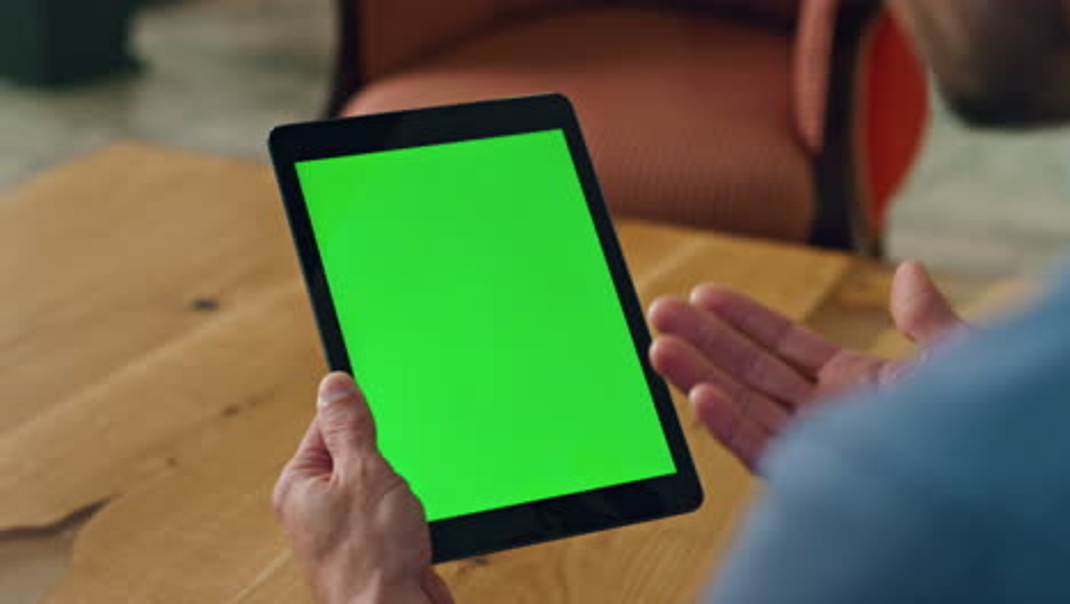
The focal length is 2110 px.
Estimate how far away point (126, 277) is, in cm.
142.2
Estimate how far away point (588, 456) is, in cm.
107.8
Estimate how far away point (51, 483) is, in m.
1.17
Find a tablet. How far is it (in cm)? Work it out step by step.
Location: (485, 321)
Opposite edges: (371, 115), (604, 527)
Apparent size = sqrt((604 - 371)^2 + (527 - 115)^2) = 473 px
Actual size: about 24.8 cm
Depth = focal length * actual size / apparent size = 2110 * 24.8 / 473 = 110.6 cm
